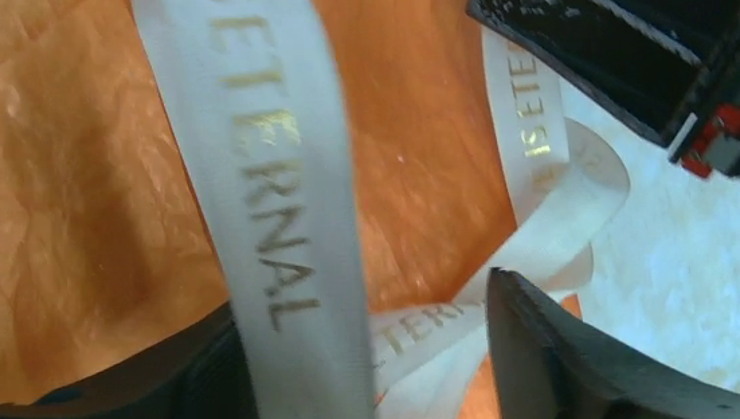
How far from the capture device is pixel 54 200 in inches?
5.29

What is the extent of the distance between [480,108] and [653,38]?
76 mm

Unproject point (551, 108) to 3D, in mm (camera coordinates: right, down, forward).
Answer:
(66, -37, 210)

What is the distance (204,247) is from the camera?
15.7 centimetres

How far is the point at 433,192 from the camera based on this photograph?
204 millimetres

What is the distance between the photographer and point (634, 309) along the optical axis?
289mm

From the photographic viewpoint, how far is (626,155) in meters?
0.294

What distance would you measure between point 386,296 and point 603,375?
11.1 centimetres

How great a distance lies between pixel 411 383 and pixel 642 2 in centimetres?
12.5

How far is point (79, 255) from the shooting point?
138 mm

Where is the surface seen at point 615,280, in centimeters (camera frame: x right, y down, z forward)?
(12.2, 3.5, 28.3)

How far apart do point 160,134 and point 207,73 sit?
75 mm

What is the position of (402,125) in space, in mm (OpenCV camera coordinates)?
(11, -28, 197)

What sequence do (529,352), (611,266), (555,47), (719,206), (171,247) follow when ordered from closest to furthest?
(529,352), (171,247), (555,47), (611,266), (719,206)

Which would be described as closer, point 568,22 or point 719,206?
point 568,22

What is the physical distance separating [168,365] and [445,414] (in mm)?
114

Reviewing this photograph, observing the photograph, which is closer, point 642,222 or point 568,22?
point 568,22

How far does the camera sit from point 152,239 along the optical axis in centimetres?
14.8

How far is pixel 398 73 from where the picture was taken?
19.7cm

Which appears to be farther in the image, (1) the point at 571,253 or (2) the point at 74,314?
(1) the point at 571,253

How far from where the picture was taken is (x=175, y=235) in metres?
0.152

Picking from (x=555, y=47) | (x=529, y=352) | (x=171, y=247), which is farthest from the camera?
(x=555, y=47)
